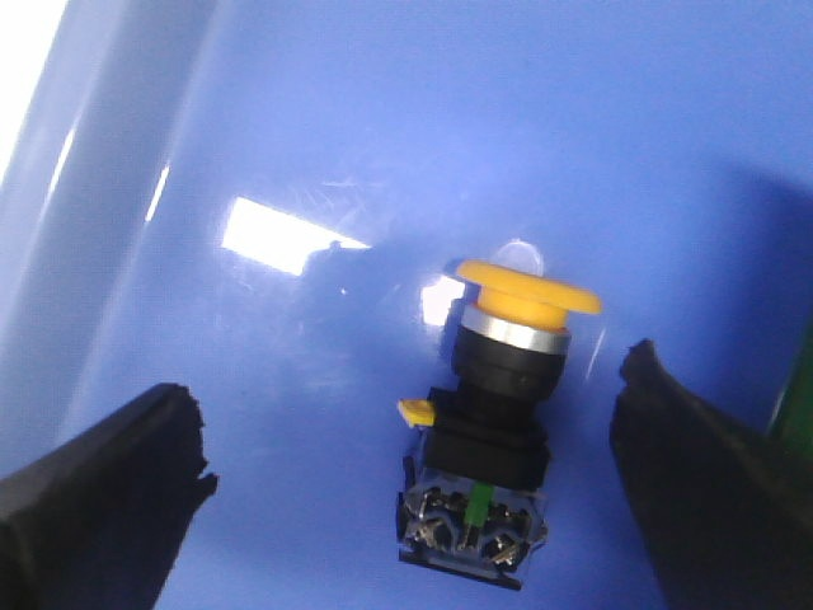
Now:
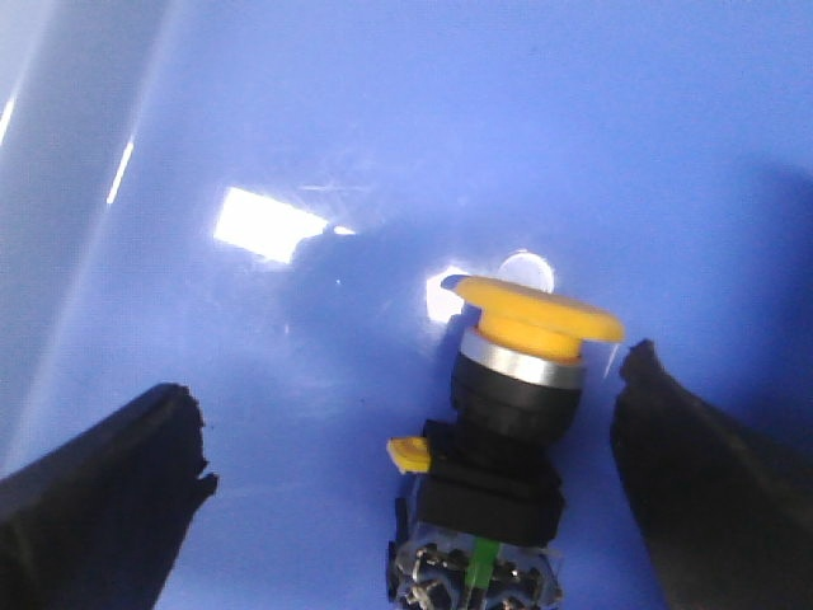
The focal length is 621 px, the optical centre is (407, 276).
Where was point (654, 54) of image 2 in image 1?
[631, 68]
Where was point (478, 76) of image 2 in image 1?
[477, 87]
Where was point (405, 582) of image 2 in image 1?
[413, 521]
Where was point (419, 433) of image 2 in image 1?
[425, 397]
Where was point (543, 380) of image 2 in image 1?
[531, 346]
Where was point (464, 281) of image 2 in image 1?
[464, 263]
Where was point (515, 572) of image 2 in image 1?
[507, 513]
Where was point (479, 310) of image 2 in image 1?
[478, 287]
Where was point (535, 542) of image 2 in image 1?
[524, 486]
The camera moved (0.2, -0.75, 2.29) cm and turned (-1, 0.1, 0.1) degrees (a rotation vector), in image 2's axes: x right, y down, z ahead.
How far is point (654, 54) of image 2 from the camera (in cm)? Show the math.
In image 1: (631, 68)
Lens distortion: small
Without the rotation = (631, 68) rotated by (1, -0.1, -0.1) degrees = (631, 56)
Parallax in x = 631 - 654 = -23 px
Pixels from centre = 631 - 407 = 224 px
Depth = (focal length * move right - pixels from centre * move ahead) / parallax = (621 * 0.2 - 224 * 2.29) / (-23) = (124.2 - 512.96) / (-23) = -388.76 / (-23) = 16.9 cm
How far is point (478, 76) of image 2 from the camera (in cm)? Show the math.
In image 1: (477, 87)
Lens distortion: small
Without the rotation = (477, 87) rotated by (1, -0.1, -0.1) degrees = (476, 75)
Parallax in x = 476 - 478 = -2 px, too small to triangulate
Depth by eye: about 16.2 cm
